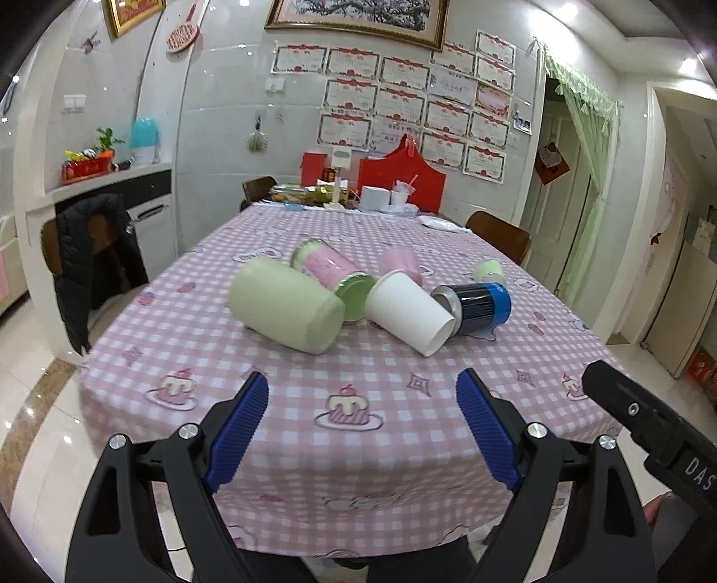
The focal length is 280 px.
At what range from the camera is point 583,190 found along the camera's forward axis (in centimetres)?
162.3

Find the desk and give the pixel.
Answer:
(269, 403)

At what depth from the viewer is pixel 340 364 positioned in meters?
0.273

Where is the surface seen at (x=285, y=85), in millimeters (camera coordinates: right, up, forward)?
(-393, 1118, 1078)

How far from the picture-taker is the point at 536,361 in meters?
0.320

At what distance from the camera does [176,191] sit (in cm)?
126.8

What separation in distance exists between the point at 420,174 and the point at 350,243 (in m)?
0.794

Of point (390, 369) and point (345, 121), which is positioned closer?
point (390, 369)

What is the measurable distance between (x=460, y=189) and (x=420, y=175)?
1.275ft

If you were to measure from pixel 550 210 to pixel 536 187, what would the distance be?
0.827 ft

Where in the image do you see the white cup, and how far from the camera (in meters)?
(409,309), 0.295 meters

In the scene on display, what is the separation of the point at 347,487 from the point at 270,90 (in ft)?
5.264

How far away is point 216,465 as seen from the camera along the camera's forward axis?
0.205 feet

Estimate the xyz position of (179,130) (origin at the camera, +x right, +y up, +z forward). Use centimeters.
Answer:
(-103.8, 96.7, 109.3)

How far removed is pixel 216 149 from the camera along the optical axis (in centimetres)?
119.6

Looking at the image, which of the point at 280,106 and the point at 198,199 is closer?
the point at 280,106

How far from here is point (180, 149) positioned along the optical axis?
115.2 centimetres

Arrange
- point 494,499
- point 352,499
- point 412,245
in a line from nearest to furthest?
point 352,499
point 494,499
point 412,245

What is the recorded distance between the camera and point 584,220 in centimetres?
168.3
